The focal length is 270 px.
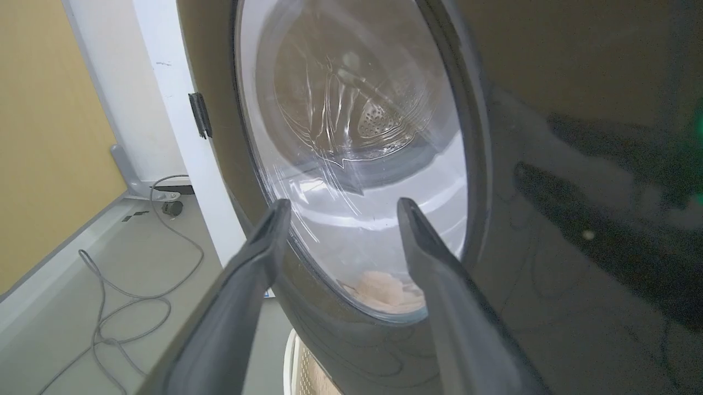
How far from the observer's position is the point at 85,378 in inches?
20.13

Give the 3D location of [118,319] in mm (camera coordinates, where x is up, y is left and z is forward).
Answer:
(-316, 561, 629)

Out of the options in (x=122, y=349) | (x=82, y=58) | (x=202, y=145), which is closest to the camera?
(x=202, y=145)

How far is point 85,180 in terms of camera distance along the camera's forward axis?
81.6 centimetres

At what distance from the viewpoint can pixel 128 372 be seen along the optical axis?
526mm

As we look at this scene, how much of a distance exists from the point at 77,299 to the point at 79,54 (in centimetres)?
72.4

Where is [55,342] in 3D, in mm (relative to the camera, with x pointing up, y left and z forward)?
(-354, 681, 576)

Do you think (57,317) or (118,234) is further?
(118,234)

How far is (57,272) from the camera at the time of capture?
2.431 ft

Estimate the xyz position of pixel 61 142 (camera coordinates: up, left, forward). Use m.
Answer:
(0.143, 0.835, 0.738)

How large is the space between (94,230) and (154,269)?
0.312 metres

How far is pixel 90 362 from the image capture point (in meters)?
0.540

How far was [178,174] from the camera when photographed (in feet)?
3.410

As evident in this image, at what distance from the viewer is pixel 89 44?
2.542 ft

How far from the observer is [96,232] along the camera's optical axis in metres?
0.867

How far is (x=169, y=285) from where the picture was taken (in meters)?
0.713

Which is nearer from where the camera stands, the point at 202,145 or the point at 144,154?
the point at 202,145

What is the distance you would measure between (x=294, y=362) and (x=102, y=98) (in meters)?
1.044

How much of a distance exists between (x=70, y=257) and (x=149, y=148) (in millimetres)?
427

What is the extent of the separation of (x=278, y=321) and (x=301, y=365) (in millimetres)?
216

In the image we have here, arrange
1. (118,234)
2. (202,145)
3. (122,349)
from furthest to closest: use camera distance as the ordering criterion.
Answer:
(118,234)
(122,349)
(202,145)

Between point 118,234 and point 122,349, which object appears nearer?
point 122,349

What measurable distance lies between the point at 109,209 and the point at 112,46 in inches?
21.12
